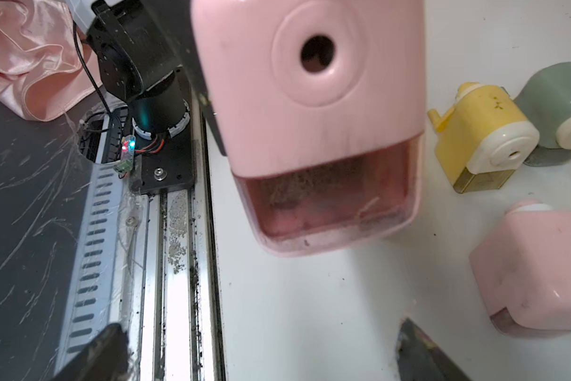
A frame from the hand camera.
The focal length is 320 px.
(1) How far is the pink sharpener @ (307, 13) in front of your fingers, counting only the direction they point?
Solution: 0.012 metres along the approach axis.
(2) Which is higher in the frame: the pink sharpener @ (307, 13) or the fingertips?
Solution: The pink sharpener @ (307, 13) is higher in the frame.
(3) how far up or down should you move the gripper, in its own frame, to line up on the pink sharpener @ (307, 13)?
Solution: Move the gripper 0.084 metres up.
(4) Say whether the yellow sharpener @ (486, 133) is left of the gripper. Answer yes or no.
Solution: No.
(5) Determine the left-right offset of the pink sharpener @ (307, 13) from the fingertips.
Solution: Around 0.009 metres right.
